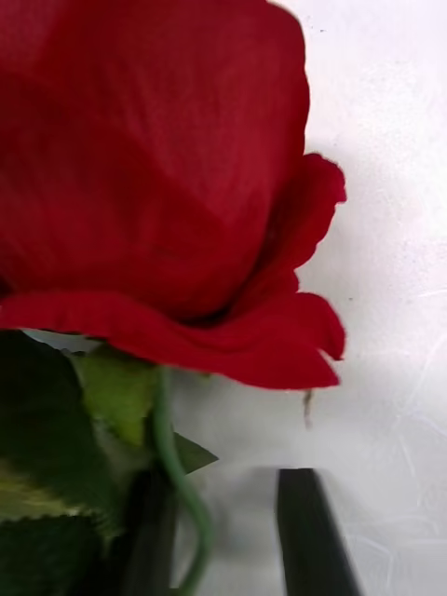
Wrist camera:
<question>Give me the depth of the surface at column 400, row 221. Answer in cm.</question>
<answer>approx. 10.2cm</answer>
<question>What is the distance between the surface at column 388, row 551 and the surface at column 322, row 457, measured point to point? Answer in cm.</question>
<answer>approx. 3.1cm</answer>
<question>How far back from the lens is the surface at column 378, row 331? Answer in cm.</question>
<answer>approx. 10.2cm</answer>
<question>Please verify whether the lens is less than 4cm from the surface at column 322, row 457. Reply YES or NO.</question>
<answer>NO</answer>
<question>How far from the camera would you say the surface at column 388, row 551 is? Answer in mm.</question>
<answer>approx. 100mm</answer>
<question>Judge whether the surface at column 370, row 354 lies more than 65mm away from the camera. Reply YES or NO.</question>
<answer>YES</answer>
